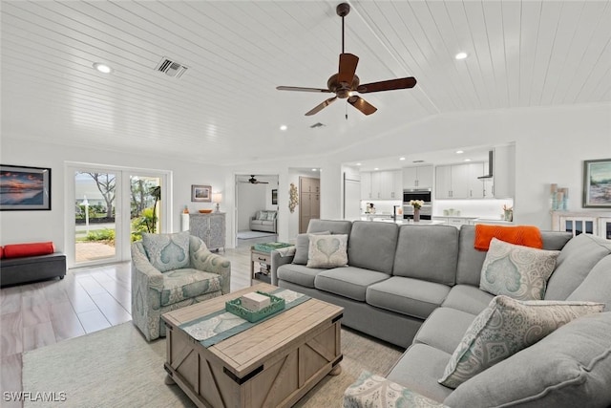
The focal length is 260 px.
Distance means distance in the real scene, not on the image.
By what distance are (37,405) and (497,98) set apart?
18.4 ft

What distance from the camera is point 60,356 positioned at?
2.16 metres

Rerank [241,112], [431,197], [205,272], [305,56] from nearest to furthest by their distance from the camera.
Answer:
[305,56]
[205,272]
[241,112]
[431,197]

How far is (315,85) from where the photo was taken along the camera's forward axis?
3.08 metres

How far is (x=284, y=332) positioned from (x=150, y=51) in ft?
8.25

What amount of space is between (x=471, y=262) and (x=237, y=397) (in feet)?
7.27

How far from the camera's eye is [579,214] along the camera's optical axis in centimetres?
363

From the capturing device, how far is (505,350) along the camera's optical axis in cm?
92

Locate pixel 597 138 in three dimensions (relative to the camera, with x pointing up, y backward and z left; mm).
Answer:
(907, -3641, -4016)

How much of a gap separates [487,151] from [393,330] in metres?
4.27

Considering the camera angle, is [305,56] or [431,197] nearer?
[305,56]

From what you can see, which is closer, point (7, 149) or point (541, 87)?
point (541, 87)

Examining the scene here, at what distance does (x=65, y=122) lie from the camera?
3.86 meters

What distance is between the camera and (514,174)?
13.9 feet

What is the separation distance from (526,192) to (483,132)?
1.16 metres

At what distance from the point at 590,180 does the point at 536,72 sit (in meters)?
2.00

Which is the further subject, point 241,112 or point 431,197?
point 431,197

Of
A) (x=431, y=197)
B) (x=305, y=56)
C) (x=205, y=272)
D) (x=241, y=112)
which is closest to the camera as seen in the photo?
(x=305, y=56)

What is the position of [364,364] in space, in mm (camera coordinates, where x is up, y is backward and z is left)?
(-1257, -2072, -460)

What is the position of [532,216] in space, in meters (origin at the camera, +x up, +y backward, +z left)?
(-0.19, -4.05, -3.47)

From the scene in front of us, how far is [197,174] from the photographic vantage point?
6840mm

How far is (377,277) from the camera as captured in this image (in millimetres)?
2668

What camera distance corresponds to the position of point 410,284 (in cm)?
242
